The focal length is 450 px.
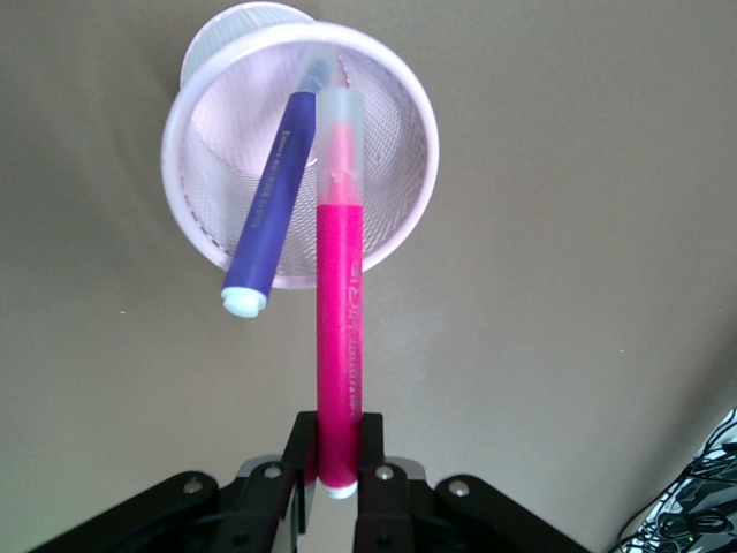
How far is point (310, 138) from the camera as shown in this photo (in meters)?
0.179

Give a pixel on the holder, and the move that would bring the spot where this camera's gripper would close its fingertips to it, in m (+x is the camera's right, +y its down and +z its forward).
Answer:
(403,196), offset (0.023, -0.092, 0.012)

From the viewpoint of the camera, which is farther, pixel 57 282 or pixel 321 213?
pixel 57 282

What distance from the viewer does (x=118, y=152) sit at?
213 millimetres

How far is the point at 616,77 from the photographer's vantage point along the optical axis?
0.280 m

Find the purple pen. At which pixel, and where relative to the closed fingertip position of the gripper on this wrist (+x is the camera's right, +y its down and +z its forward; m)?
(272, 219), offset (-0.023, -0.080, -0.010)

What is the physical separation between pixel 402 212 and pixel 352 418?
3.13 inches

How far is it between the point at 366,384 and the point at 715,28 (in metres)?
0.347

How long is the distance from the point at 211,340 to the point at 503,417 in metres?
0.331

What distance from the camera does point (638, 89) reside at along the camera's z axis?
11.45 inches

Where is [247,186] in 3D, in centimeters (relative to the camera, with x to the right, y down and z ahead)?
(-6.0, -4.4, 21.4)

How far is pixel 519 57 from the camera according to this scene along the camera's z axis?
0.251 metres

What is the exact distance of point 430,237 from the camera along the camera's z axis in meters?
0.305

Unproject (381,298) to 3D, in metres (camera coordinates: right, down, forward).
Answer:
(0.007, 0.015, 0.323)

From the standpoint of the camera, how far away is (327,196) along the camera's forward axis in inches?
5.34

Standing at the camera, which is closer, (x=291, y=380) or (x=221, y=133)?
(x=221, y=133)

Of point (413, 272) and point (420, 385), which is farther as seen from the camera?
point (420, 385)

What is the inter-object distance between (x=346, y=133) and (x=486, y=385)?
1.167 feet

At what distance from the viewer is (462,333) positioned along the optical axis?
1.233 ft
